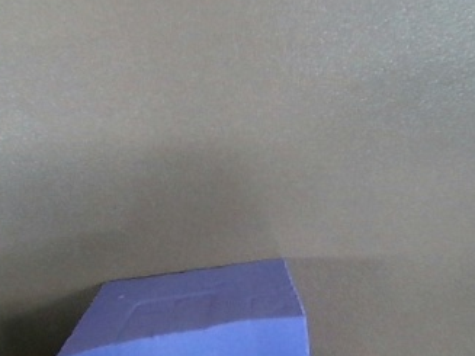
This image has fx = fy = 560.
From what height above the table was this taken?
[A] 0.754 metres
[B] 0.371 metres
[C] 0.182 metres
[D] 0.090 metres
C
